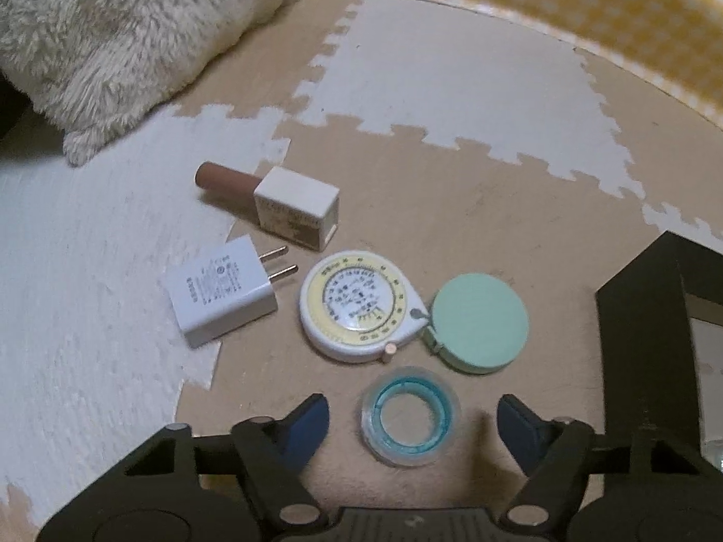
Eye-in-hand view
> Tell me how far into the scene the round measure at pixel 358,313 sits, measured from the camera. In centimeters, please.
About 16.8 centimeters
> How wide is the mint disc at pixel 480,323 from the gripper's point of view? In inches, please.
About 1.9 inches
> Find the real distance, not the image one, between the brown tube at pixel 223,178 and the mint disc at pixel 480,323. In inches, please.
About 6.0 inches
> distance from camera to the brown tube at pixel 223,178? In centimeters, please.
About 17.8 centimeters
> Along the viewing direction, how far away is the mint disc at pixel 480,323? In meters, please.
About 0.182 meters
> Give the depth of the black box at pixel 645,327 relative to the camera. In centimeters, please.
About 16.8 centimeters
